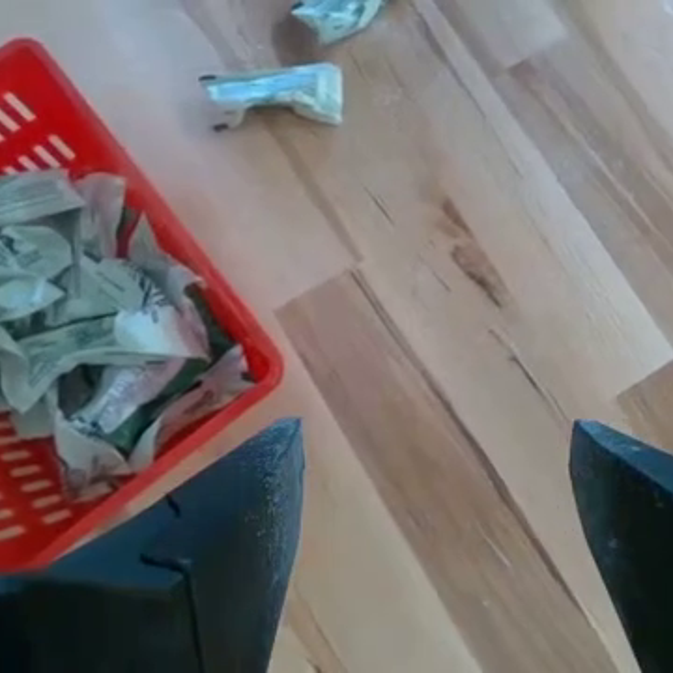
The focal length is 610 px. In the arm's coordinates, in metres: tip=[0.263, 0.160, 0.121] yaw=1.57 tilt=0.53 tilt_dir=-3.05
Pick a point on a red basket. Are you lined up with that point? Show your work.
Red basket: pixel (6, 122)
Spot straight below the gripper: (433, 441)
Error right in the picture ≈ -0.158 m
Error up in the picture ≈ 0.115 m
Picture right, in the arm's axes = (cos(yaw), sin(yaw)) = (cos(1.57), sin(1.57)) = (0.001, 1.000)
Picture up, in the arm's axes = (-sin(yaw), cos(yaw)) = (-1.000, 0.001)
Move = error right × picture right + error up × picture up = -0.158 × (0.001, 1.000) + 0.115 × (-1.000, 0.001) = (-0.115, -0.158) m
Target = tip + move = (0.263, 0.160) + (-0.115, -0.158) = (0.148, 0.002) m
Distance to move = √((-0.115)² + (-0.158)²) = 0.195 m
Lined up (within 0.02 m)? 0.195 ≥ 0.02, so no
